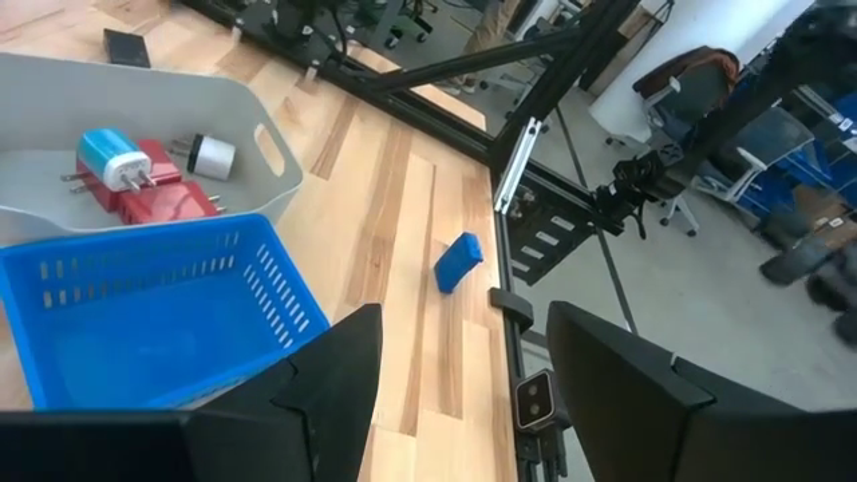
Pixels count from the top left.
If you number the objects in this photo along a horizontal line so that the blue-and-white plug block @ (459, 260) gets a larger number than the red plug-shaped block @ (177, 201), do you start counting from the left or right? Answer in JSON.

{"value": "left"}

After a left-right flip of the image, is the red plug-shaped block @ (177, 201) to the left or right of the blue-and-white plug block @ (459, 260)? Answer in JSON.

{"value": "right"}

